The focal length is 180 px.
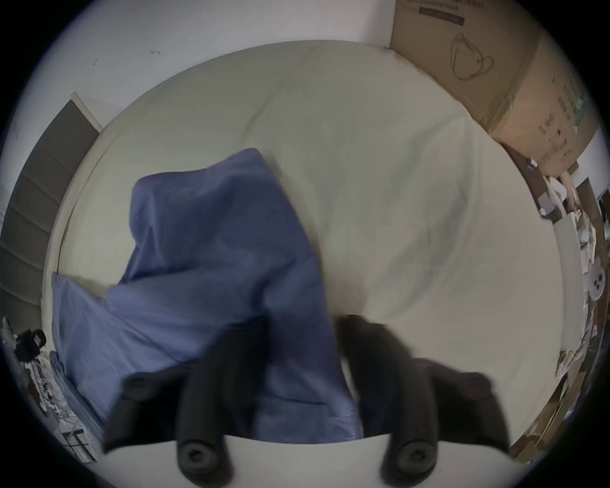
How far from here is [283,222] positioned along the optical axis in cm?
12.5

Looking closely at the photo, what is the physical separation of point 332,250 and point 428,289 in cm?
7.3

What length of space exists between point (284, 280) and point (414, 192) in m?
0.122

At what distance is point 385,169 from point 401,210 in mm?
40

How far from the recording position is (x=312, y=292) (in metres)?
0.108

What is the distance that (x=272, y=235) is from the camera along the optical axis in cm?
12.4

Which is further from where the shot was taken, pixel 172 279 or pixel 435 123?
pixel 435 123

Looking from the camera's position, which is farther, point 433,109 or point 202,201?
point 433,109

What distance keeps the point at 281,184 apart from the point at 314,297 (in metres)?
0.086

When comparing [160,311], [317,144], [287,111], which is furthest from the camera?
[287,111]

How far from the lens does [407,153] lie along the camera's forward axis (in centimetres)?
14.0

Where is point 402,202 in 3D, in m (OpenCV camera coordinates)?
(0.074, -0.032, 0.123)

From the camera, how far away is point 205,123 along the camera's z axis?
174mm

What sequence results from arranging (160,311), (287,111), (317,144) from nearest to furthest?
(160,311) < (317,144) < (287,111)

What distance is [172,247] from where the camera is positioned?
122 millimetres

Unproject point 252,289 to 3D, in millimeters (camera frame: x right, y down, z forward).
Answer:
(-34, 29, 111)

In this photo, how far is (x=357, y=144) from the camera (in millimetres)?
144

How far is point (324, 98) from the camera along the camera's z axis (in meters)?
0.174

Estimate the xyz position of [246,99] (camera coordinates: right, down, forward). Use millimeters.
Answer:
(-79, -197, 185)

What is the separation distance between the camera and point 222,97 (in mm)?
197

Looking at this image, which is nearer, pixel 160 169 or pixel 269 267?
pixel 269 267

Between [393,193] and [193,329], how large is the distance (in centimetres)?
18.0
